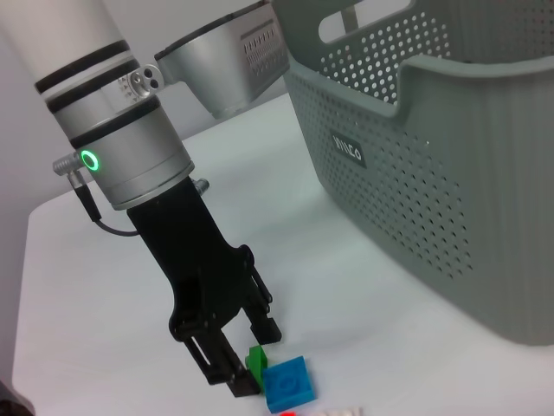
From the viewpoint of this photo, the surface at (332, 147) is 44.4 centimetres away.
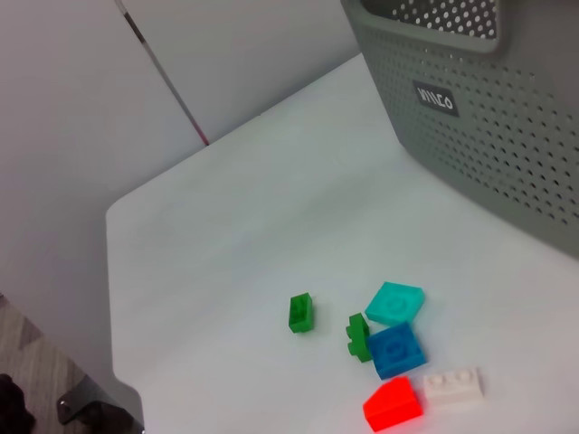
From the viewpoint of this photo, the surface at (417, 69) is 39.3 centimetres away.
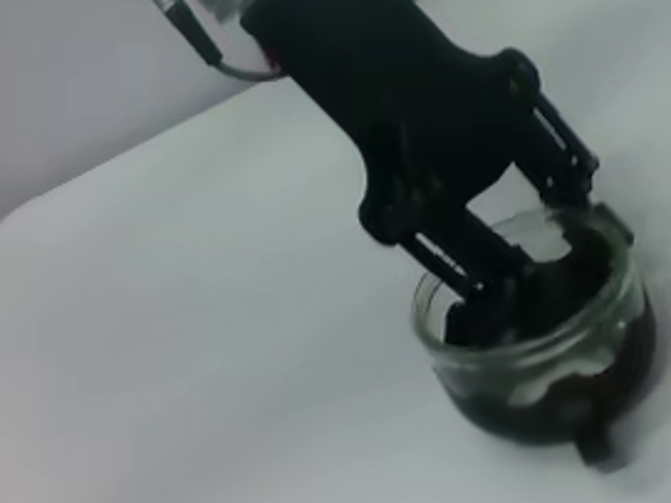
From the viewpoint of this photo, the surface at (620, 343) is 46.6 centimetres away.
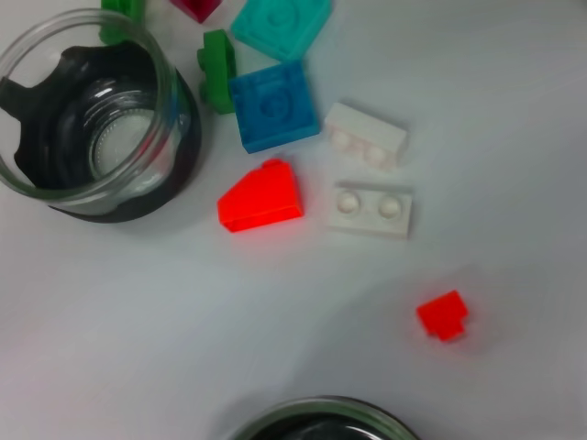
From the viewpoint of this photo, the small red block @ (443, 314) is 19.8 centimetres away.
